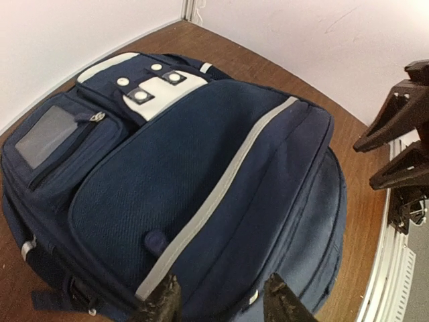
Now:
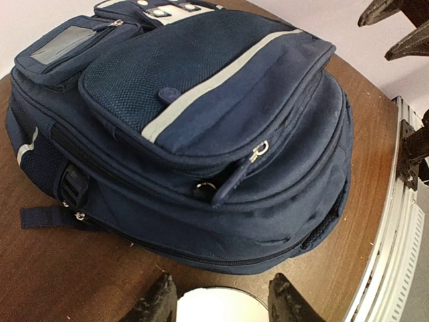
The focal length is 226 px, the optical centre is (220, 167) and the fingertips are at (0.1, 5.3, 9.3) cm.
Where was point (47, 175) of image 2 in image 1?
[53, 275]
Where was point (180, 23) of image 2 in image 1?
[162, 119]
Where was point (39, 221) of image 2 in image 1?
[51, 306]
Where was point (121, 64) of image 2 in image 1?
[104, 200]
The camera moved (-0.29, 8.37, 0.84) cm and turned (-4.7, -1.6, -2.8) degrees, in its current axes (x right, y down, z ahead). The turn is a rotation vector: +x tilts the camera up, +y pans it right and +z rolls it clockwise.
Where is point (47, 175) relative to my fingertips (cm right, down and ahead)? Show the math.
Match in image 1: (53, 275)
Lens distortion: too large to triangulate
Depth ~ 17.8 cm
Right of the camera ~ -17.1 cm
Down from the camera ~ 0.8 cm
Offset = (right, down, depth) - fingertips = (-17.1, 0.8, 17.8) - (0.1, 5.3, 9.3) = (-17.2, -4.5, 8.5) cm
Between the fingers? no
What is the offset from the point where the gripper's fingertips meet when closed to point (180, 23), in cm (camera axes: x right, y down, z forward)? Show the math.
Match in image 1: (162, 119)
Lens distortion: too large to triangulate
Depth ~ 19.6 cm
Right of the camera ~ -4.0 cm
Down from the camera ~ -14.7 cm
Offset = (right, down, depth) - fingertips = (-4.0, -14.7, 19.6) - (0.1, 5.3, 9.3) = (-4.1, -20.0, 10.3) cm
Between the fingers? no
